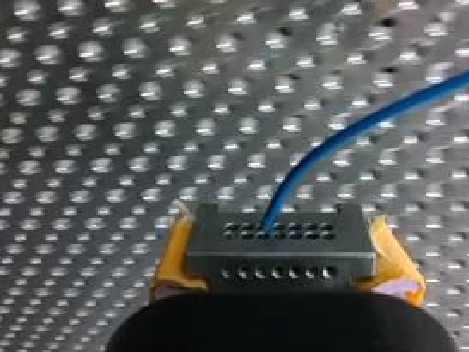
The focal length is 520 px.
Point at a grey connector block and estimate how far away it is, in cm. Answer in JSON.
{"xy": [315, 254], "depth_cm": 11.0}
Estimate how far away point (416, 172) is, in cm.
23.5
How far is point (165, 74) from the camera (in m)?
0.218
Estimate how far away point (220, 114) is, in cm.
22.7
